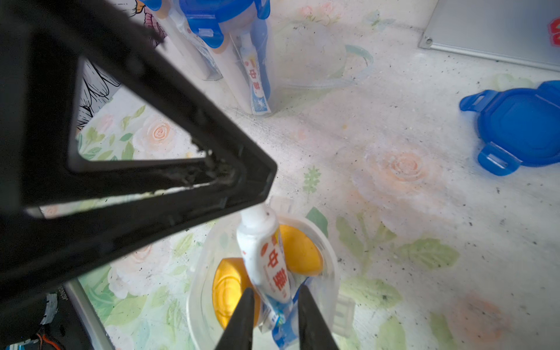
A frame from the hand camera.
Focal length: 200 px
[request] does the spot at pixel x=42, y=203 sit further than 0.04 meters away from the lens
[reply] Yes.
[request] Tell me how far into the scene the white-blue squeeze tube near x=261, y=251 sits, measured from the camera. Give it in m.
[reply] Roughly 0.088 meters.
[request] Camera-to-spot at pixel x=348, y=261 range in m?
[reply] Roughly 0.216 meters.
